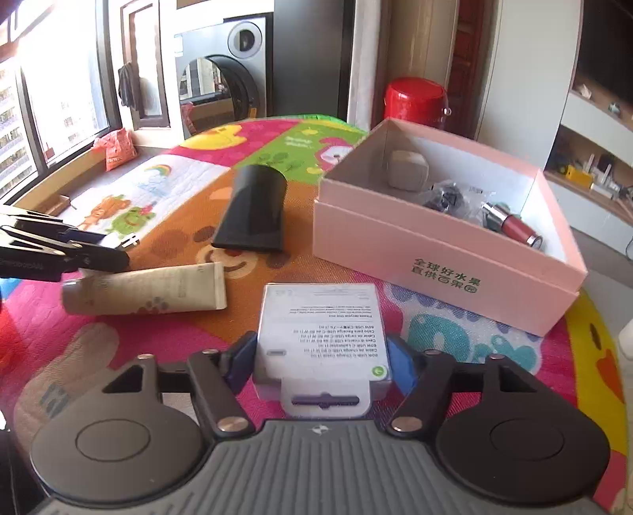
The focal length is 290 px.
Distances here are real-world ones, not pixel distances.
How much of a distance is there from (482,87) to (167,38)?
1.775 m

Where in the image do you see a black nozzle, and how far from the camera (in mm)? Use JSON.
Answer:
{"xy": [253, 210], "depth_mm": 227}

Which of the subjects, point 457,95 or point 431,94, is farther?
point 457,95

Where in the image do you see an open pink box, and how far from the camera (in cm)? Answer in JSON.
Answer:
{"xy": [435, 254], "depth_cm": 17.9}

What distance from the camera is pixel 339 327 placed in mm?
128

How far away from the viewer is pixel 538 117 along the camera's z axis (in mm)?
1079

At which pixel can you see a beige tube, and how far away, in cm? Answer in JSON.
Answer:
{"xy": [146, 295], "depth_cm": 17.4}

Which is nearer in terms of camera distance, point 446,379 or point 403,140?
point 446,379

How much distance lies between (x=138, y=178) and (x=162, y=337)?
10.04 inches

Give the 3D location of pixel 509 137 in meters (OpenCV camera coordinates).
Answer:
(1.018, -0.705, 1.238)

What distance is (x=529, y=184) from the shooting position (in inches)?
10.88

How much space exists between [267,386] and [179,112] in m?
1.861

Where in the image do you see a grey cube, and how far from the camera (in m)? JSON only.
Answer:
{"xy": [408, 170], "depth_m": 0.297}

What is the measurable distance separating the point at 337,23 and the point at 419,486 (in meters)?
1.293

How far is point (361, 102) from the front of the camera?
1060 millimetres

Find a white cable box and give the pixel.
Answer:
(321, 329)

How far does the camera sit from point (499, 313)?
0.601 ft

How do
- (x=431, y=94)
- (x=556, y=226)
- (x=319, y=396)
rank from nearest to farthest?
(x=319, y=396)
(x=556, y=226)
(x=431, y=94)

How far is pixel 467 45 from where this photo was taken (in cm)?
118.3

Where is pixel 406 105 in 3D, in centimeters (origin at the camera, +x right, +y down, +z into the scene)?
(32.2, -61.5, 96.2)

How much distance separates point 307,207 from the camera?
28.2cm

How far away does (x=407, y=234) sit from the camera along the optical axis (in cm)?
18.0

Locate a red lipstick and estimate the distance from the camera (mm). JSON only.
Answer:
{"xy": [514, 228], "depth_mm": 222}
